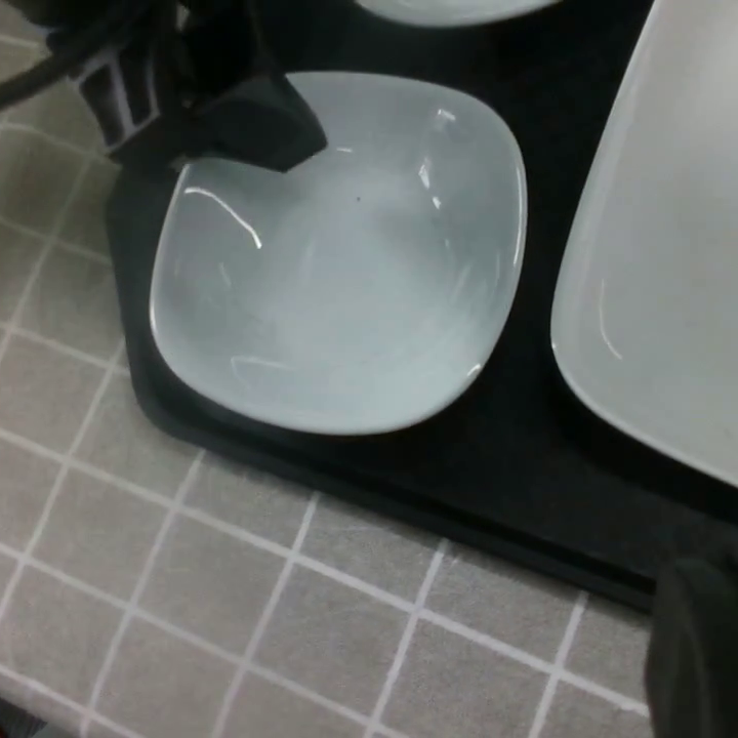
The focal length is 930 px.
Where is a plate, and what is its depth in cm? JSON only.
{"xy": [336, 273], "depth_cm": 33.2}
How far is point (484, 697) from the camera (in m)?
0.298
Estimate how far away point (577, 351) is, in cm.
29.3
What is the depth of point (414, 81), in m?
0.320
